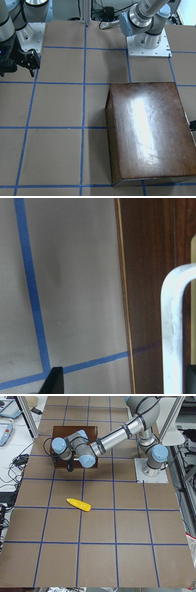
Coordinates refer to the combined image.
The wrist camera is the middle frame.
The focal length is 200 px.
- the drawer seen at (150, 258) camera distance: 0.196 m
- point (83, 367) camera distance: 0.286 m
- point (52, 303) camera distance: 0.255 m
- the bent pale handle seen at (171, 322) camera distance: 0.122 m
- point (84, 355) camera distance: 0.283 m
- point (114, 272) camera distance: 0.271 m
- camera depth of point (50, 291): 0.251 m
